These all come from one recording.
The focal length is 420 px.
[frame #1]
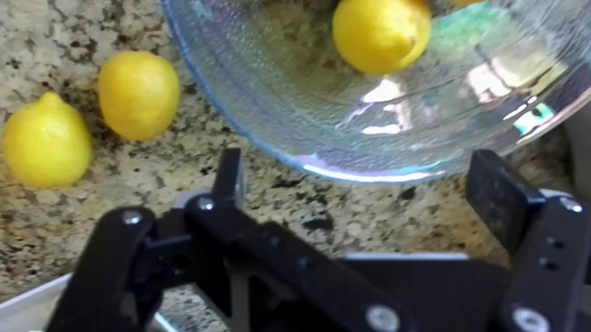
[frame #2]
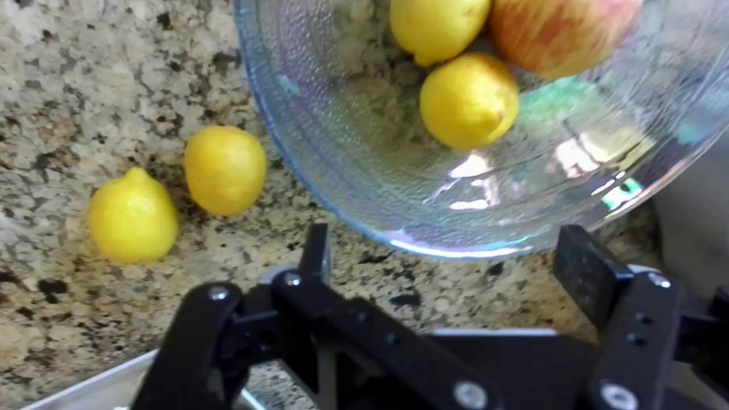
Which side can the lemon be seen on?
Left
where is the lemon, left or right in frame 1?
Left
